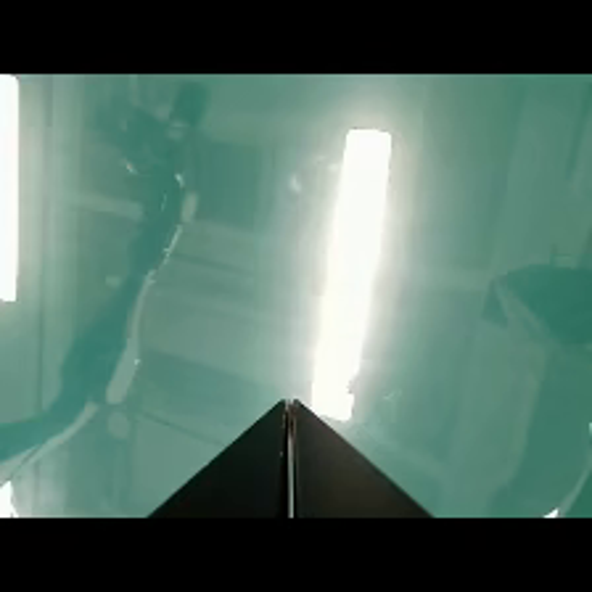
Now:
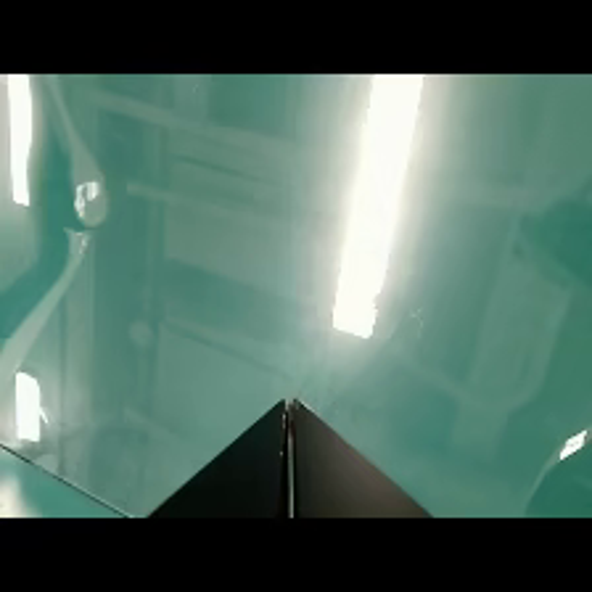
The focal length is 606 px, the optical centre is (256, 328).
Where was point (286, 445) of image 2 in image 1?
on the gripper
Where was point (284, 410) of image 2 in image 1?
on the gripper
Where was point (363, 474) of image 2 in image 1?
on the gripper
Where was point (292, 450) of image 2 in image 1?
on the gripper
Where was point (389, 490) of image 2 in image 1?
on the gripper
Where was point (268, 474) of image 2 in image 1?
on the gripper
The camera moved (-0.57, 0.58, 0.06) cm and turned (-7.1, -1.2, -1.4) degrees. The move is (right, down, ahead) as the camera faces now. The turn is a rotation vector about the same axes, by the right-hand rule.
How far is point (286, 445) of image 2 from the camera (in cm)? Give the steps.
Same point in image 1: it moves with the camera, so can't triangulate
Depth by eye ≈ 13.8 cm
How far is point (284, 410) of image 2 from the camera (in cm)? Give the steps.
Same point in image 1: it moves with the camera, so can't triangulate
Depth by eye ≈ 16.1 cm
